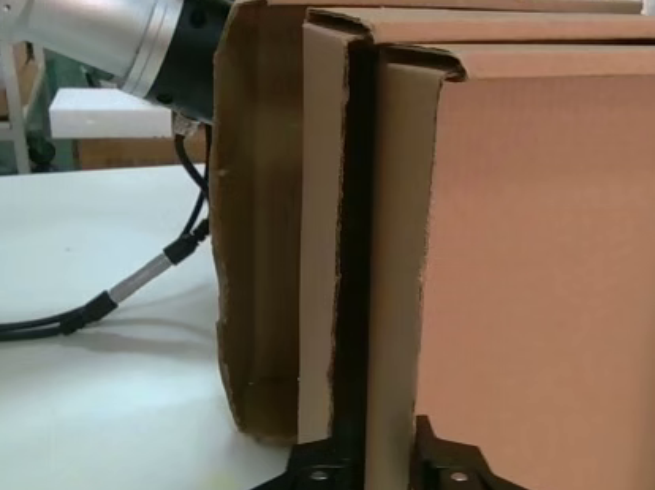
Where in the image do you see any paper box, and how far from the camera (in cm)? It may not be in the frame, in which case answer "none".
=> [589, 301], 24 cm
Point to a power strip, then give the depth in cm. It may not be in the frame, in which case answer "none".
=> none
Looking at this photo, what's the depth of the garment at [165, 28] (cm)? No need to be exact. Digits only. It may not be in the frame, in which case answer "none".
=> none
